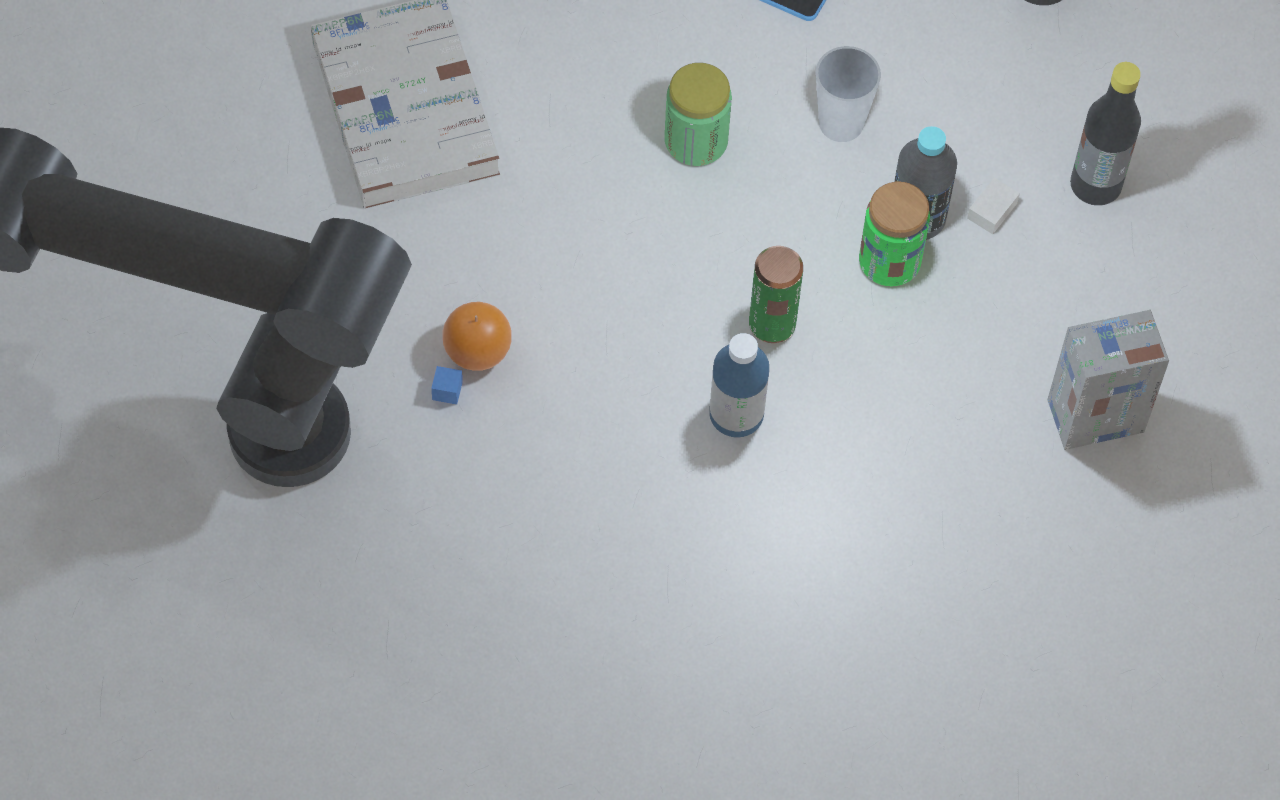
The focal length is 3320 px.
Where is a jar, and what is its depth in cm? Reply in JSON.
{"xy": [894, 234], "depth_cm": 362.9}
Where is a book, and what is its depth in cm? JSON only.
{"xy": [404, 101], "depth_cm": 378.9}
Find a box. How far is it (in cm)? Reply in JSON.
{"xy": [1107, 379], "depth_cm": 350.7}
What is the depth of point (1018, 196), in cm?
376.9
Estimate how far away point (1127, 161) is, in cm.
371.8
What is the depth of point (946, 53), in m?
3.876
